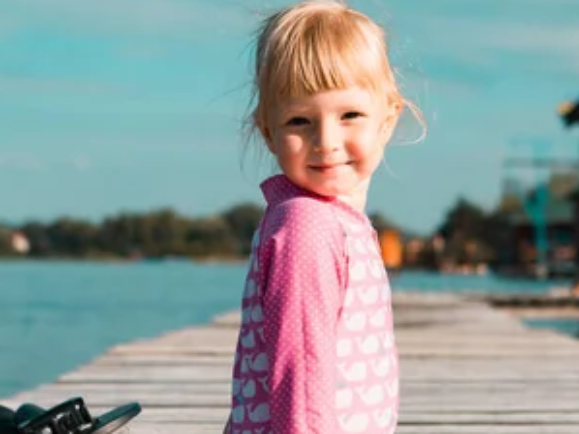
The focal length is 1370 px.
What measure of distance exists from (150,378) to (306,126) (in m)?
4.66

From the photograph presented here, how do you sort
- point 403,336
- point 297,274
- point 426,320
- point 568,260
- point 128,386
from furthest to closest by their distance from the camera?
point 568,260 > point 426,320 > point 403,336 > point 128,386 > point 297,274

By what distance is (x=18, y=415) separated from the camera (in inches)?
139

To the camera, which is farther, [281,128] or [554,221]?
[554,221]

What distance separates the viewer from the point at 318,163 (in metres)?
2.64

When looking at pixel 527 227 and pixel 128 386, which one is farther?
pixel 527 227

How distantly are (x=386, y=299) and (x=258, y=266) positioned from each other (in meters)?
0.29

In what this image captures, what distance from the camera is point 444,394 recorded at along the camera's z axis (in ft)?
21.3

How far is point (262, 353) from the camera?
2621 millimetres

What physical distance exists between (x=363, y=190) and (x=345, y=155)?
16cm

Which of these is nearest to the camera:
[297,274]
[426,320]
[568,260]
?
[297,274]

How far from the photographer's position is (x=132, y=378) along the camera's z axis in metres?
7.12

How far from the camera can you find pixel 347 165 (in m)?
2.65

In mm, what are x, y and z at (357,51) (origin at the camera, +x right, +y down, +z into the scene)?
(127, -309, 2588)

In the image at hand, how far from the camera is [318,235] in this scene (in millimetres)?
2565

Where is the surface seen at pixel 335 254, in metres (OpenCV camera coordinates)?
(0.09, 0.07, 2.58)

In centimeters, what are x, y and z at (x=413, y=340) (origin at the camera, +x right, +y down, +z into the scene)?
(93, 93, 1031)

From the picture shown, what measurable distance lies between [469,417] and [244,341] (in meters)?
2.99

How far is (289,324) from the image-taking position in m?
2.51

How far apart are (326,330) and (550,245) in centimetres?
7130

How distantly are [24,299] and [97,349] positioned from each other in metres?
28.9

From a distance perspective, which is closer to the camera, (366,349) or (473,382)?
(366,349)

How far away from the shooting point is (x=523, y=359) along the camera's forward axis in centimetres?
859
